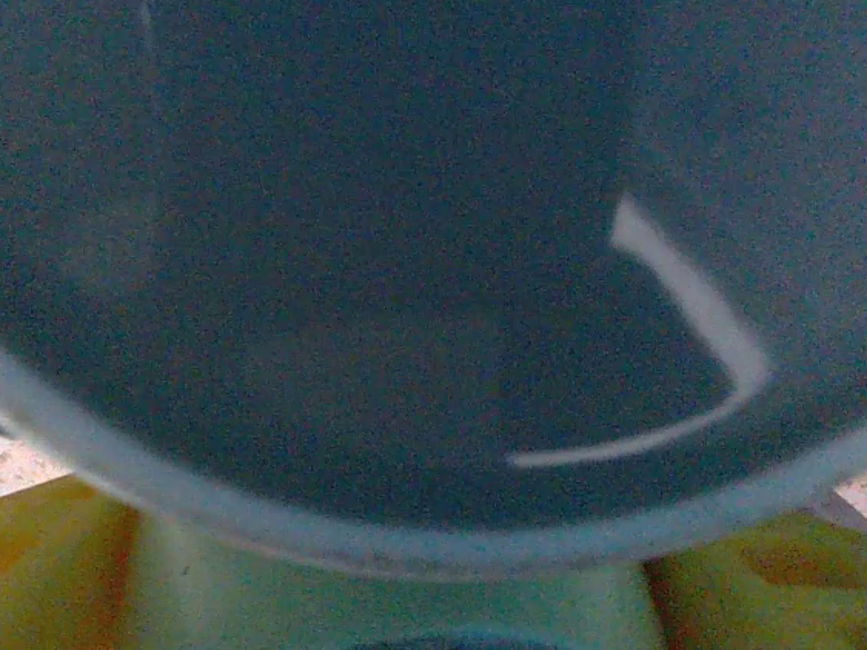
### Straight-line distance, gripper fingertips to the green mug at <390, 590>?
Estimated at 0.039 m.

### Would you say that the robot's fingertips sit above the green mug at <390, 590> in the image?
Yes.

